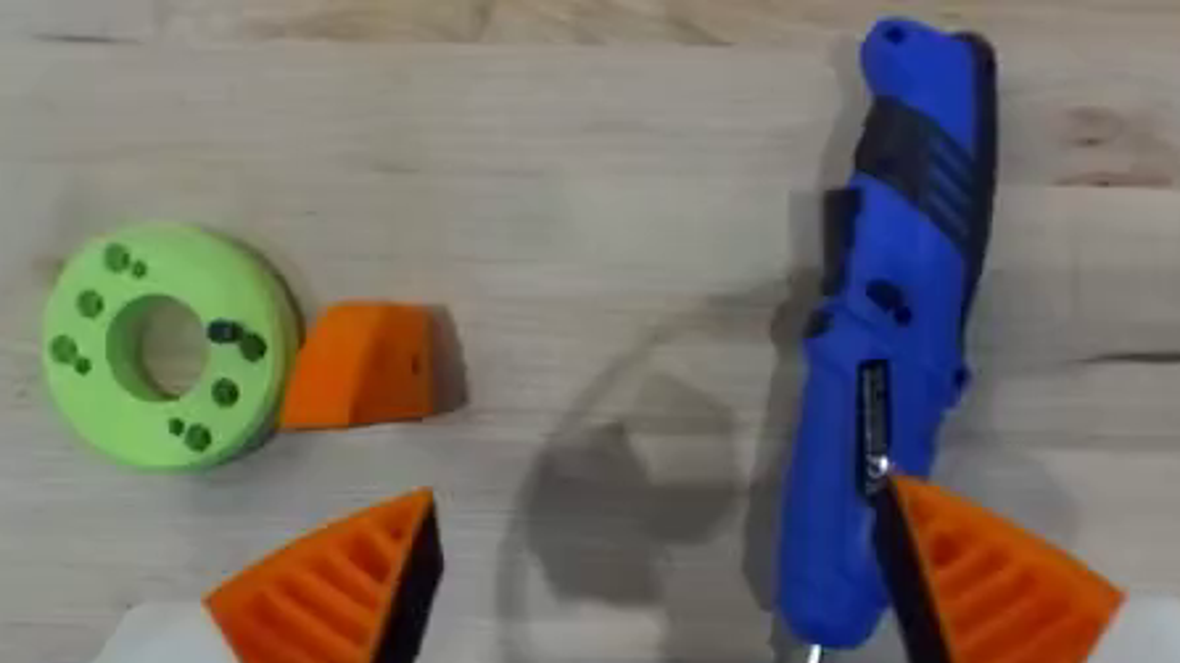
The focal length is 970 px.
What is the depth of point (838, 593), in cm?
31.0
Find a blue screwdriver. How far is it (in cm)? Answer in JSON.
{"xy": [906, 220], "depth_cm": 30.4}
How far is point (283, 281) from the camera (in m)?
0.357
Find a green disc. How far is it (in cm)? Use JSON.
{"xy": [151, 262], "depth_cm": 33.9}
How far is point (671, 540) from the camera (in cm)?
35.5
